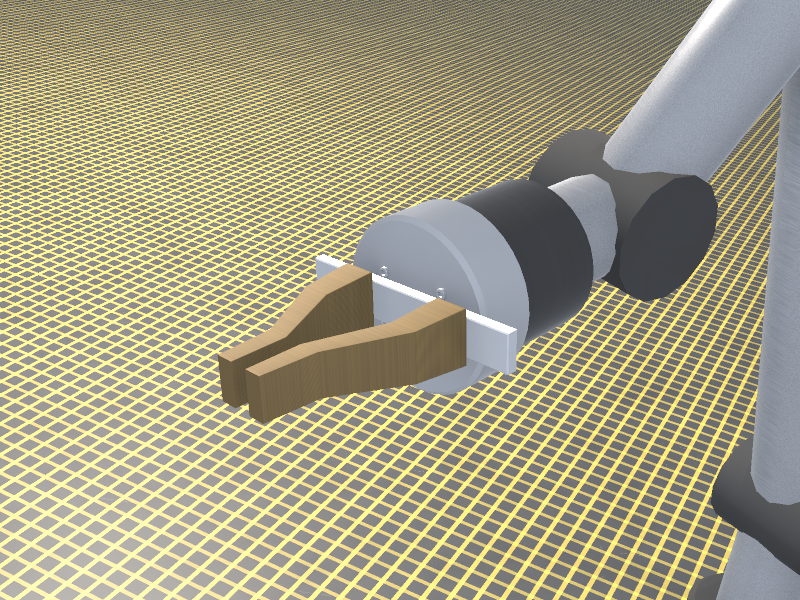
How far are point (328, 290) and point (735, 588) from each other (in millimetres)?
426

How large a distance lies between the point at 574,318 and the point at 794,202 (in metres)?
0.661

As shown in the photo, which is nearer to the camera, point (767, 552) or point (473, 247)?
point (473, 247)

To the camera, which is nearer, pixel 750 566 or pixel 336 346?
pixel 336 346

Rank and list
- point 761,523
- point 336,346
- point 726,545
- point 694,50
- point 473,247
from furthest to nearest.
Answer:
point 726,545
point 761,523
point 694,50
point 473,247
point 336,346

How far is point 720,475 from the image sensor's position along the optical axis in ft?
2.379

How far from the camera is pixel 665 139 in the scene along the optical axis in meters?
0.528

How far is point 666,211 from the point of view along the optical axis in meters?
0.534

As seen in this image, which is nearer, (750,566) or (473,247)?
(473,247)

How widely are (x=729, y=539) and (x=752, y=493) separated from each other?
20.4 centimetres

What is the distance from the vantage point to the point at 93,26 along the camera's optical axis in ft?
7.070

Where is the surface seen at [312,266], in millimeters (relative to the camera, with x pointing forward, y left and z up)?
(1272, 102, 39)

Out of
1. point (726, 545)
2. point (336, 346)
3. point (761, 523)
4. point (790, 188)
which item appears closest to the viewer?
point (336, 346)

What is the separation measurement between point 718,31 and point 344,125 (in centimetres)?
128.8

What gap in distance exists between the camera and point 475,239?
17.86 inches

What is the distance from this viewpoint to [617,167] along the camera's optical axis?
21.38 inches

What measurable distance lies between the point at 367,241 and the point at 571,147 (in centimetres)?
14.4

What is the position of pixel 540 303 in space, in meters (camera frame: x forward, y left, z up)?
(0.477, -0.061, -0.002)

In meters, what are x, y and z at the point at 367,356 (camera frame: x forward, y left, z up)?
(0.425, 0.013, -0.022)

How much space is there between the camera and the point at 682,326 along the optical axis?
1241mm

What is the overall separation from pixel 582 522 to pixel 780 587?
0.199 meters

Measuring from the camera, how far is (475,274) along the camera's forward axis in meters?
0.444

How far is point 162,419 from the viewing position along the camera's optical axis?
0.954 meters
